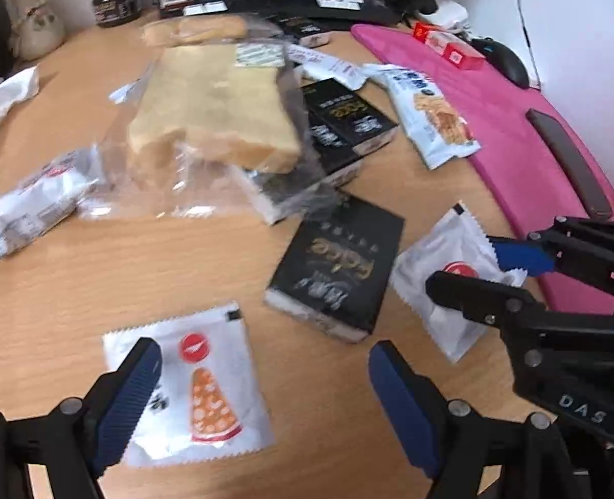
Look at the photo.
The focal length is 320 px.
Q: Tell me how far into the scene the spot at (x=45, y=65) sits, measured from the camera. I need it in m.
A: ~0.226 m.
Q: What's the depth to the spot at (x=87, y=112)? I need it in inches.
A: ~7.3 in.
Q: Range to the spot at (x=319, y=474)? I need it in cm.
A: ~10.7 cm.
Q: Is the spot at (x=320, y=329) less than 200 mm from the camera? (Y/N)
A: Y.
